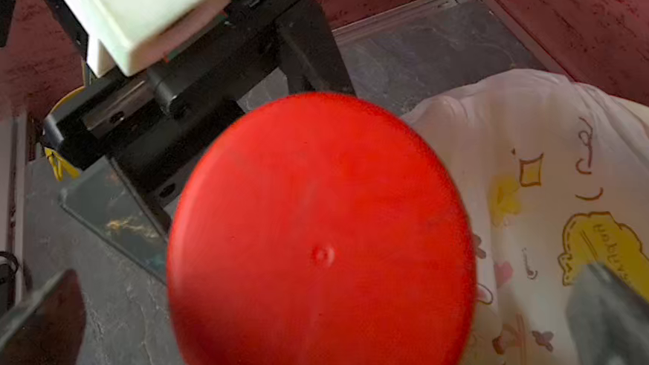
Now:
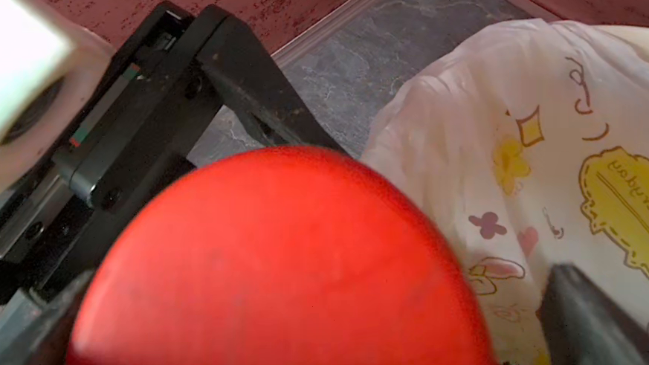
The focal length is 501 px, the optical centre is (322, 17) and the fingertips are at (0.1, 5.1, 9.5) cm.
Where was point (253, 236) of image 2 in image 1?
[325, 148]
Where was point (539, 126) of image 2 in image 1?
[539, 172]
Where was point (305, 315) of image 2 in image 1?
[352, 212]
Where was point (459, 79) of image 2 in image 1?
[478, 108]
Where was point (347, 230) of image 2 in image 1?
[392, 165]
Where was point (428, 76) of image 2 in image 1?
[450, 97]
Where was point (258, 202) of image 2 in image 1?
[332, 127]
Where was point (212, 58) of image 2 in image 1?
[288, 25]
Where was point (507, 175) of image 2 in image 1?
[498, 208]
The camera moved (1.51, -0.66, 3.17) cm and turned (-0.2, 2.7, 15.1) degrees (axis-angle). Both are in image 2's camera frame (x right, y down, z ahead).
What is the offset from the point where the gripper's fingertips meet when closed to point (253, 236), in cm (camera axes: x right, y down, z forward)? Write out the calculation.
In image 1: (325, 148)
Lens distortion: small
With the camera's turn undone = (325, 148) rotated by (0.2, -2.7, -15.1) degrees = (335, 144)
Parallax in y = 144 - 236 = -92 px
Pixels from centre = 144 - 17 = 127 px
Depth = (focal length * move down - pixels from centre * move ahead) / parallax = (501 * (-0.66) - 127 * 3.17) / (-92) = (-330.66 - 402.59) / (-92) = -733.25 / (-92) = 8.0 cm
Right of the camera ~ -1.1 cm
Down from the camera ~ 3.2 cm
Offset = (right, down, depth) - fingertips = (-1.1, 3.2, 8.0) - (0.1, 5.1, 9.5) = (-1.2, -1.9, -1.5) cm
Between the fingers? no
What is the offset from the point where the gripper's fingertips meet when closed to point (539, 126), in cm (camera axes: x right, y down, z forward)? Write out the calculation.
In image 1: (539, 172)
Lens distortion: small, but non-square pixels can throw off triangulation
Depth by eye ~ 30.3 cm
Right of the camera ~ 13.1 cm
Down from the camera ~ 6.2 cm
Offset = (right, down, depth) - fingertips = (13.1, 6.2, 30.3) - (0.1, 5.1, 9.5) = (13.0, 1.1, 20.8) cm
Between the fingers? no
